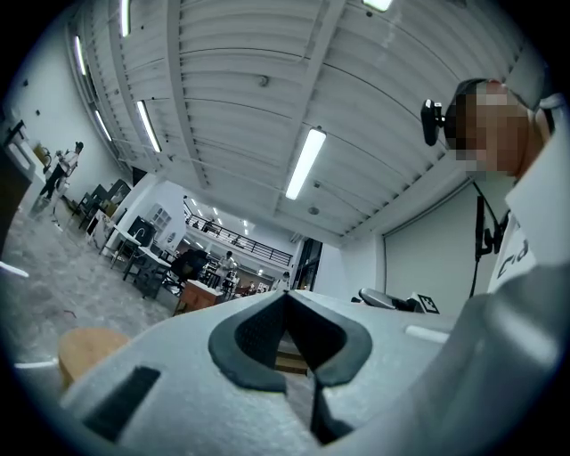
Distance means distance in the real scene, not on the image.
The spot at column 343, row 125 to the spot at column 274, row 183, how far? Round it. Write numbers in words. one hundred fifty-one centimetres
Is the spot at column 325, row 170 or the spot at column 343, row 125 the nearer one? the spot at column 343, row 125
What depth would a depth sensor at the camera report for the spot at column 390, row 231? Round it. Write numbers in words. two hundred ten centimetres
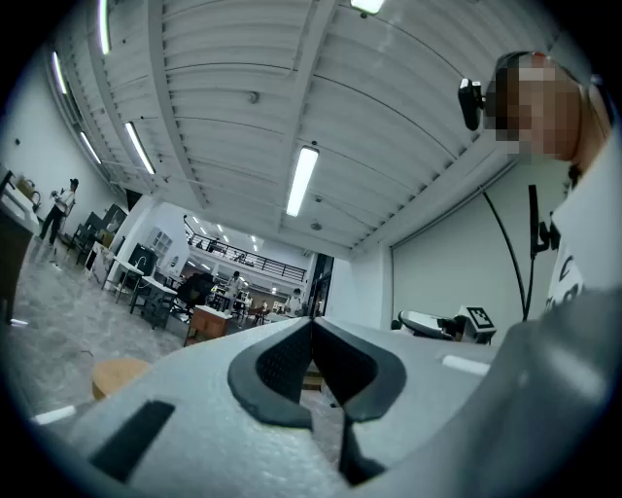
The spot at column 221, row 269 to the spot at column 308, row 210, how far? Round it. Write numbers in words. five hundred sixty-seven centimetres
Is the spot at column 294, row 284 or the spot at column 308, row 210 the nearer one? the spot at column 308, row 210
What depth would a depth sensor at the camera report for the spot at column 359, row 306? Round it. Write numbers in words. two hundred sixty-five centimetres
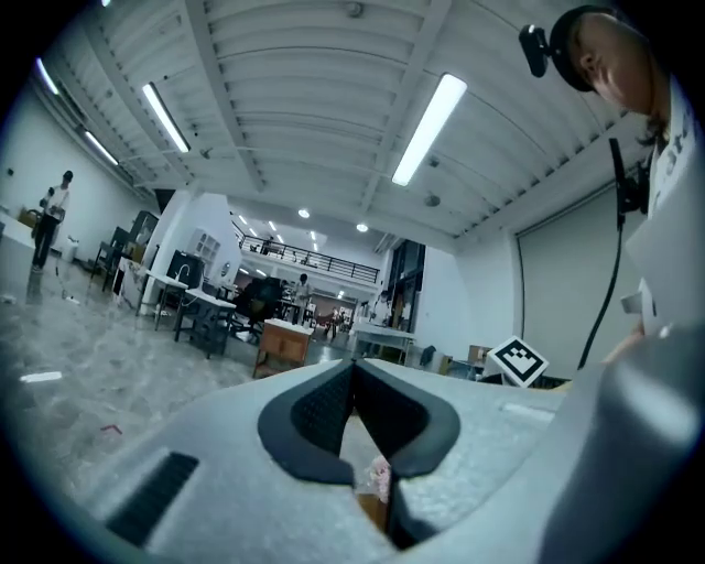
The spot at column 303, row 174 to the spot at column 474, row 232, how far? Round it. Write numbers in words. two hundred ninety-two centimetres
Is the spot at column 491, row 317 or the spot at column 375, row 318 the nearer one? the spot at column 491, row 317
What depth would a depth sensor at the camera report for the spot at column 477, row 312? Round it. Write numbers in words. two hundred fourteen centimetres
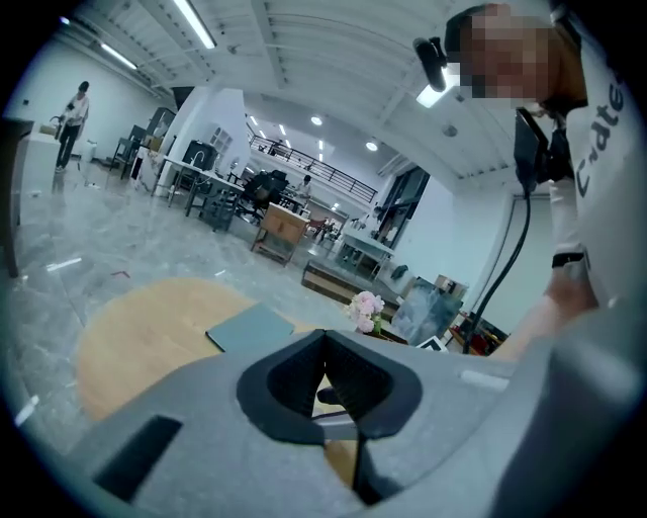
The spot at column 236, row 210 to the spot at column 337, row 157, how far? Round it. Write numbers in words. four hundred three centimetres
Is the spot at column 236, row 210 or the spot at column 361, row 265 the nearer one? the spot at column 236, row 210
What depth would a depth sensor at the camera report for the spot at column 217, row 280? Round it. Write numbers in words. one hundred sixteen centimetres
